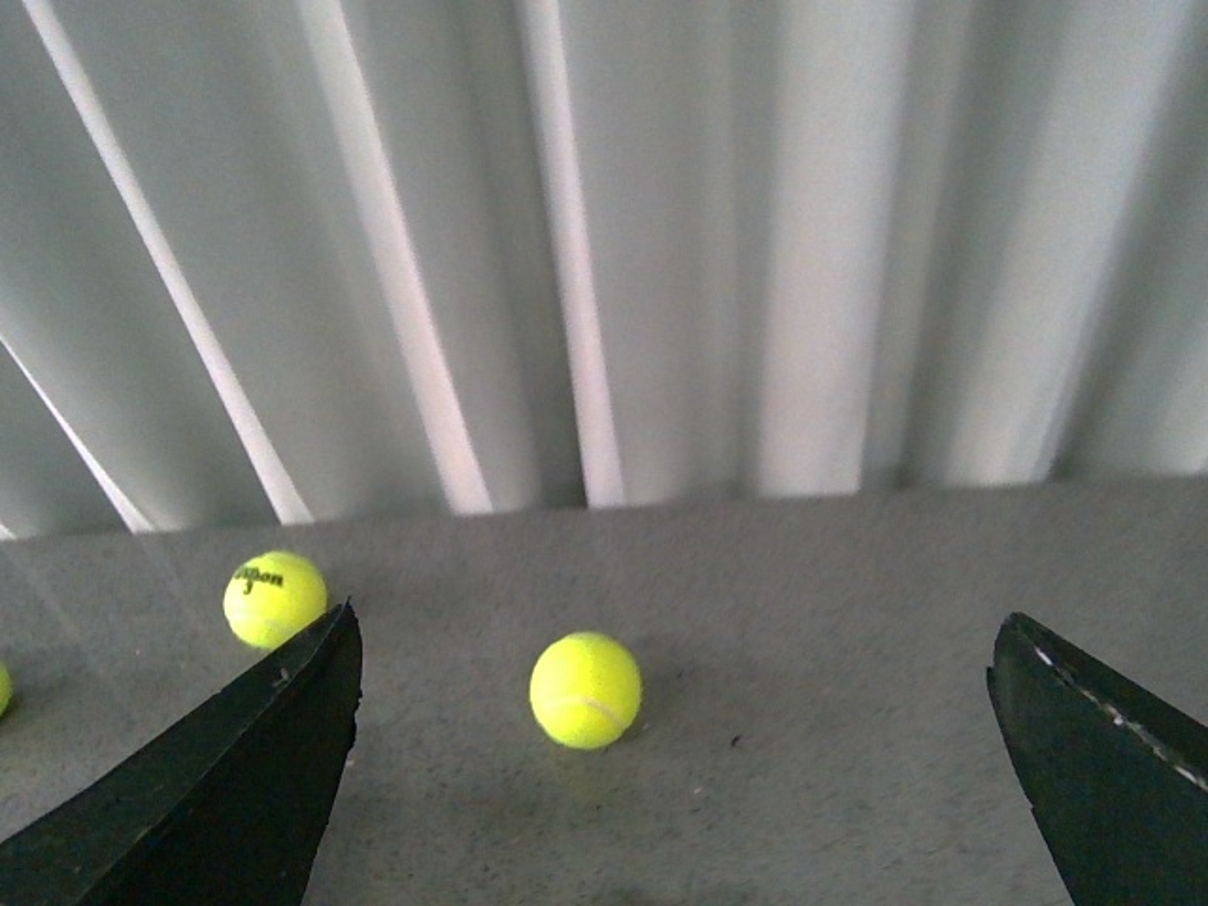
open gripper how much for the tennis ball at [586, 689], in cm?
7 cm
